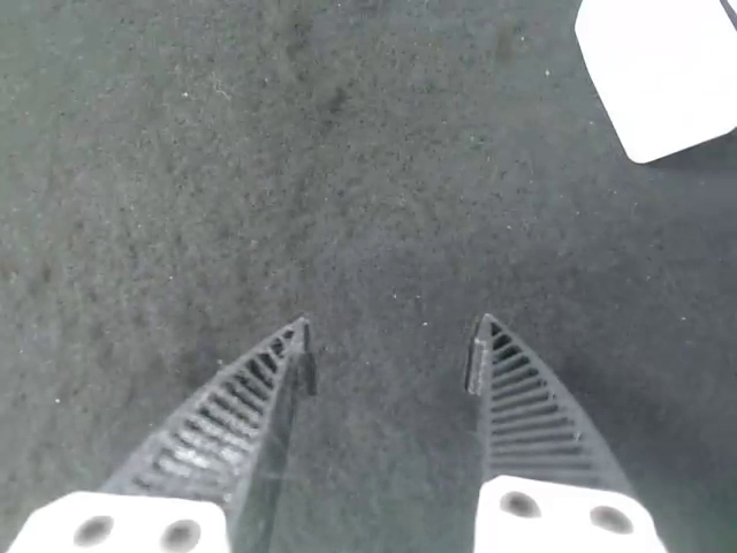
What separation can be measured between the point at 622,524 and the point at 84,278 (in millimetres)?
178

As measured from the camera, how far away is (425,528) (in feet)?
0.467

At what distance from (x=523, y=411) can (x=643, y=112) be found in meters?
0.091

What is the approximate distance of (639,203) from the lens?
143 millimetres

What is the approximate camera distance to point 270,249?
6.65 inches

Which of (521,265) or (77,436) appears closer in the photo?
(521,265)

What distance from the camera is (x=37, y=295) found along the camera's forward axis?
19.0cm

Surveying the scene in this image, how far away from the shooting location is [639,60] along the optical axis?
136mm

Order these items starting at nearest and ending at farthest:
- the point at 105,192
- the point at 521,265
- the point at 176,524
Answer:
the point at 176,524
the point at 521,265
the point at 105,192

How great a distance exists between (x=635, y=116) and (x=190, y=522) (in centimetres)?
14.1

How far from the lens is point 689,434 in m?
0.130

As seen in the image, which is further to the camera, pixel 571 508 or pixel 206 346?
pixel 206 346

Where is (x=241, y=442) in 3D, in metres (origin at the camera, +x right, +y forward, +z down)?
(-0.021, 0.090, 0.030)

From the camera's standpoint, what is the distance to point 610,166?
0.480 ft

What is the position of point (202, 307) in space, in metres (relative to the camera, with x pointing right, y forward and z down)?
(-0.052, 0.172, 0.013)

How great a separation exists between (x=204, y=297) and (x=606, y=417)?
0.124 metres

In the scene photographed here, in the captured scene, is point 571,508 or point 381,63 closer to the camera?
point 571,508

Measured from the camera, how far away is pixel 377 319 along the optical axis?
156mm

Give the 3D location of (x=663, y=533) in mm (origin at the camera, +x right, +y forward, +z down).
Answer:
(74, 128, 65)

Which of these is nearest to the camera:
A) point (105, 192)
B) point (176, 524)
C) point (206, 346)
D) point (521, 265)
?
point (176, 524)

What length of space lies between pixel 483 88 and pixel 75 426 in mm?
172

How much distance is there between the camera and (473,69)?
16.2 cm
